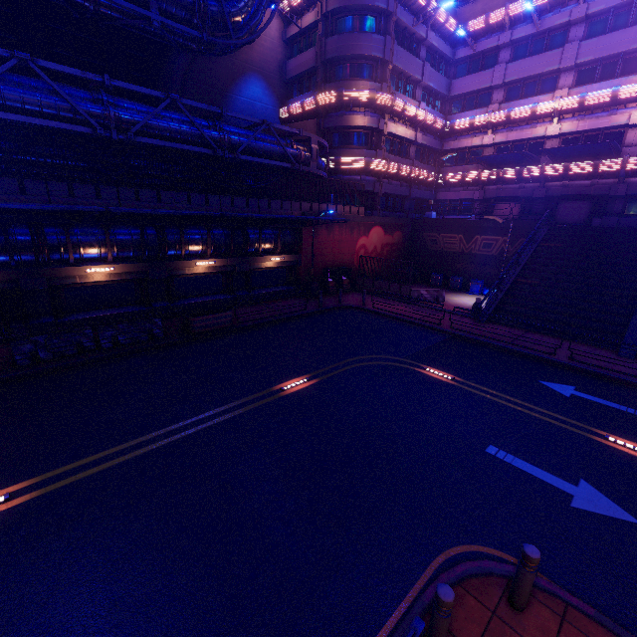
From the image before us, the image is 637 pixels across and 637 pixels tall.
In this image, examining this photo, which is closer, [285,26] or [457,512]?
[457,512]

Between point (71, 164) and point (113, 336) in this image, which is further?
point (71, 164)

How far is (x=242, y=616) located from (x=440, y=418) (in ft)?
23.1

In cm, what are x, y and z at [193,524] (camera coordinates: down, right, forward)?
(392, -238, 607)

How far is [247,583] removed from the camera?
5.11m

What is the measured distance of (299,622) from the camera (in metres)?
4.64

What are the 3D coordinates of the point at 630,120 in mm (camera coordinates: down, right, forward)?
(-13899, 21951, 22406)

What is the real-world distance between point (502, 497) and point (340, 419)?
4.27m

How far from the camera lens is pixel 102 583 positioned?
5043 millimetres

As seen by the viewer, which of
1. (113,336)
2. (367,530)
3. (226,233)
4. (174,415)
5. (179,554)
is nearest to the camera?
(179,554)

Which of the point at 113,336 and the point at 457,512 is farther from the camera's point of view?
the point at 113,336

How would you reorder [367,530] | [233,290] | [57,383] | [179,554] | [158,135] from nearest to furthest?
[179,554] → [367,530] → [57,383] → [158,135] → [233,290]

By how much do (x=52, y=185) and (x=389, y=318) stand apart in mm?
17746

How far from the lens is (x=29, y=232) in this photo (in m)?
13.5

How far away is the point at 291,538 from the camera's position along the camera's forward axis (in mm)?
5852

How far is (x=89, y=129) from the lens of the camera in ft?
41.6

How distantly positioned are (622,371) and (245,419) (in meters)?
14.8

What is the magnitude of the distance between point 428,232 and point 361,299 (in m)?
11.9

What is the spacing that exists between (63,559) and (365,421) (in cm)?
705

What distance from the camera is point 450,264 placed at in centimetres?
2930

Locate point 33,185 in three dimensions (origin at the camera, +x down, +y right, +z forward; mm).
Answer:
(-5414, -11618, 12977)

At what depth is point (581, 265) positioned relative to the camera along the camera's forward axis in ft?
64.2

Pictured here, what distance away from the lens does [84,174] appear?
14.9 m
